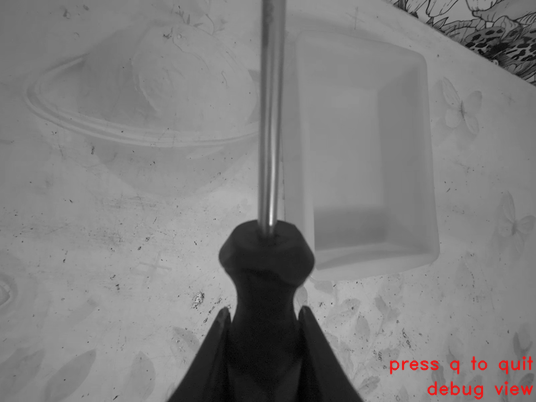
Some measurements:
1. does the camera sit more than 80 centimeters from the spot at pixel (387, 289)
no
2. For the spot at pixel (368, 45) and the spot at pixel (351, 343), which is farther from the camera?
spot at pixel (351, 343)
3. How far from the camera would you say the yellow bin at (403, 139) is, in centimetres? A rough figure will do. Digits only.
31
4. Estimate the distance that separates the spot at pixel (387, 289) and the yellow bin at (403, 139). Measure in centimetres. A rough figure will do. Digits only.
21
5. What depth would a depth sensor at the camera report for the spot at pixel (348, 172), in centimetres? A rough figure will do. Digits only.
33
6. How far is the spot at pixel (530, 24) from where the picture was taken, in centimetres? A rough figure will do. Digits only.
38
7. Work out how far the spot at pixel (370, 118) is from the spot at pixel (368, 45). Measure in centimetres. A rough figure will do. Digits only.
10
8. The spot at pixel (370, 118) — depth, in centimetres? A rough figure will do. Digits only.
34
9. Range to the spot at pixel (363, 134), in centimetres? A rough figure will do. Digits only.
34
